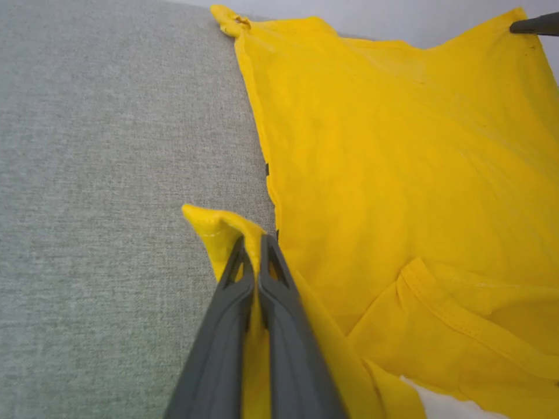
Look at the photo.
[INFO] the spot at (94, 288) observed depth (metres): 0.120
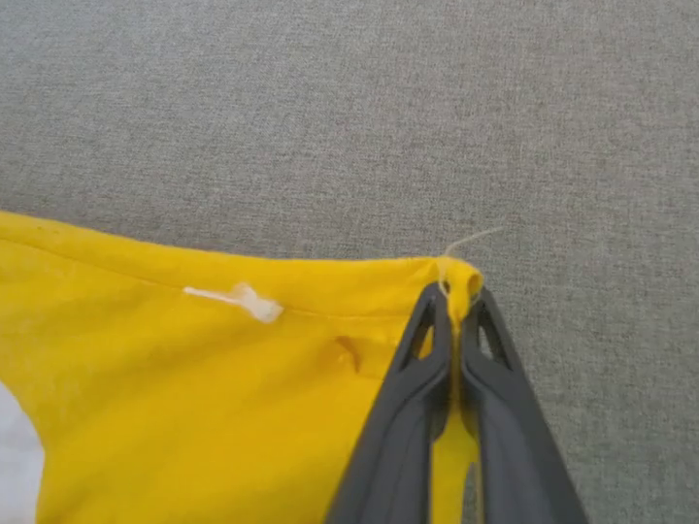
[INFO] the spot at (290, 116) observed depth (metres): 0.228
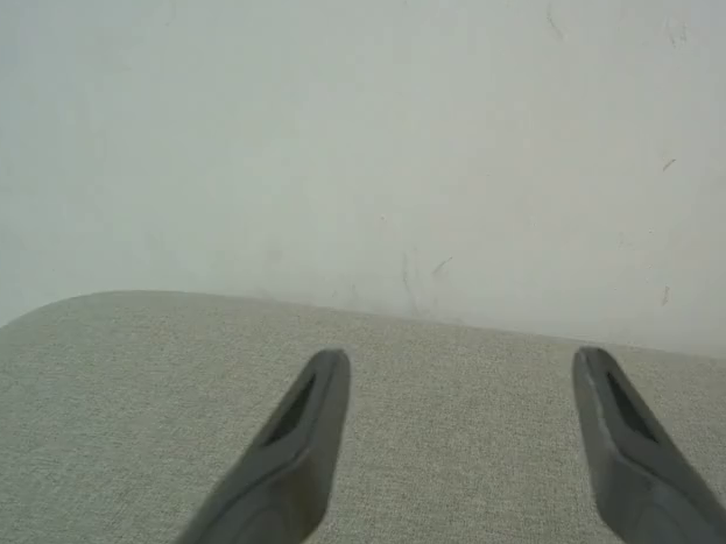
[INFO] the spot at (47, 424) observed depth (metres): 0.364
